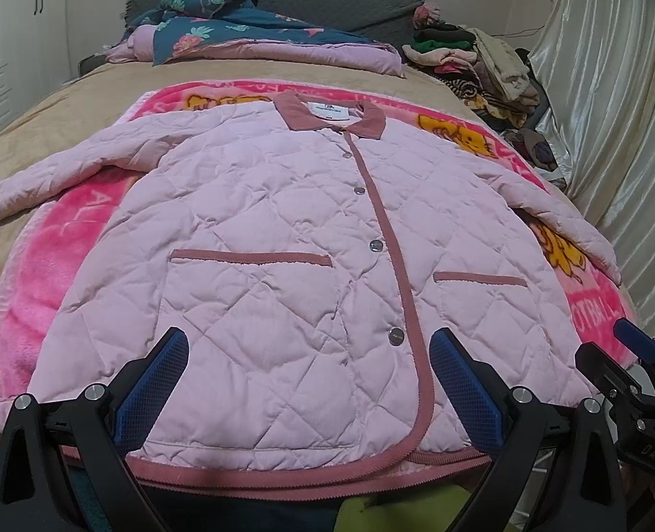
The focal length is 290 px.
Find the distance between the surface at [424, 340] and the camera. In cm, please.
23.5
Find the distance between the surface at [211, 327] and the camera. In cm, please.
19.7
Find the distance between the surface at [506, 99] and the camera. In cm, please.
138.4
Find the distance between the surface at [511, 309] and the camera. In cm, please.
27.0
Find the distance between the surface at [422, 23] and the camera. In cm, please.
147.8
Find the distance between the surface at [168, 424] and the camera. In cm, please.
14.2
